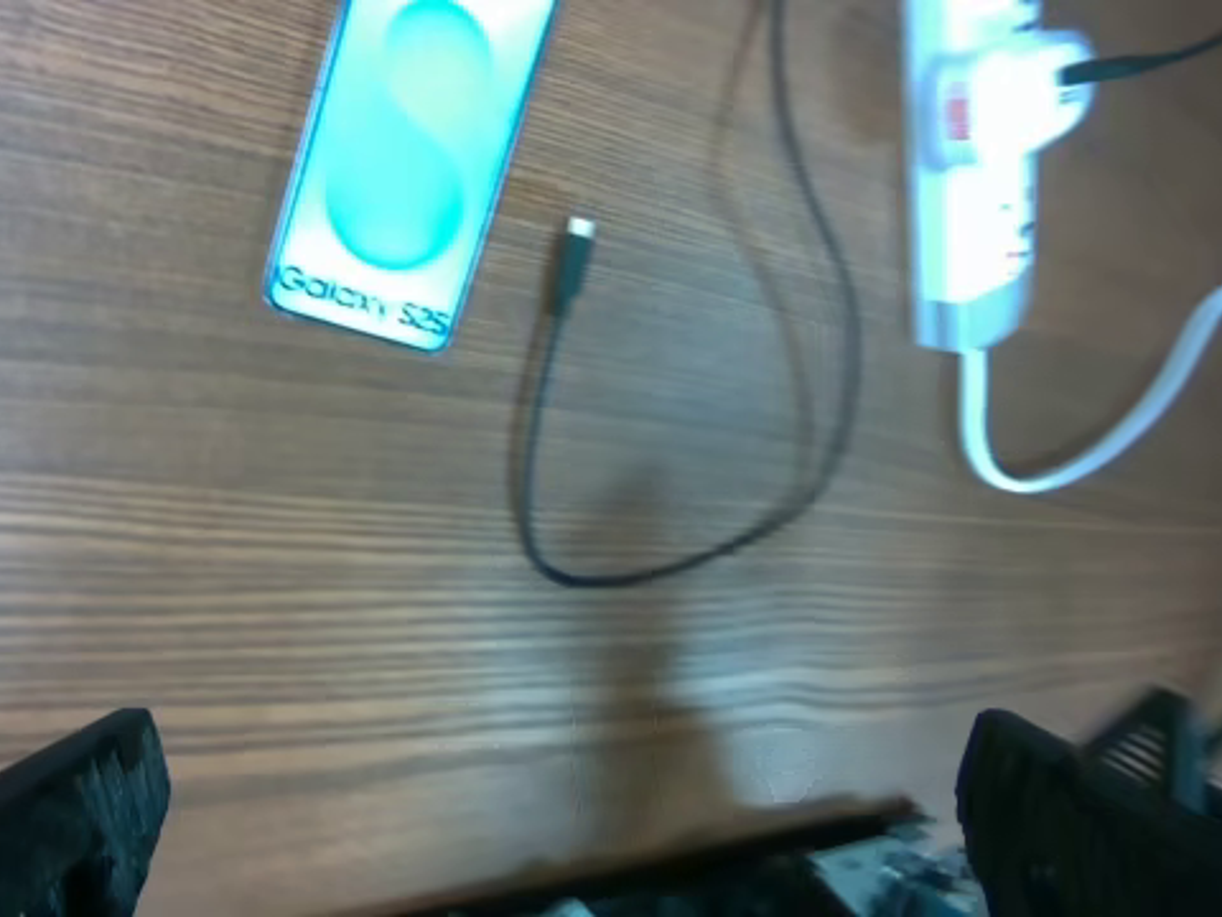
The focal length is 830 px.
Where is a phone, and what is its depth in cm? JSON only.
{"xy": [431, 59], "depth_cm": 28.9}
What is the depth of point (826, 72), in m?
0.369
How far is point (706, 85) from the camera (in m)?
0.345
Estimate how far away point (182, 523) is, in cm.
30.9
